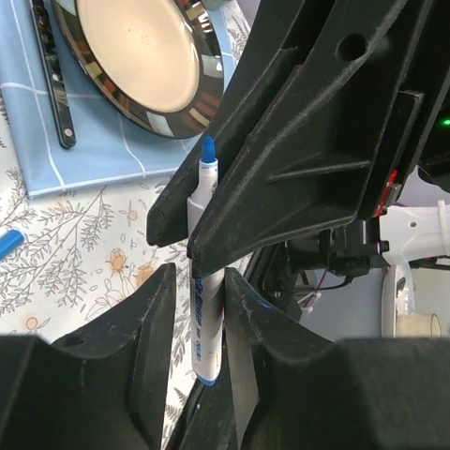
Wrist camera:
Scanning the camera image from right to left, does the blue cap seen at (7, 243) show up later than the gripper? Yes
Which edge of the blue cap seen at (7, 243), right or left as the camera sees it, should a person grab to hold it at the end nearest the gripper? Right
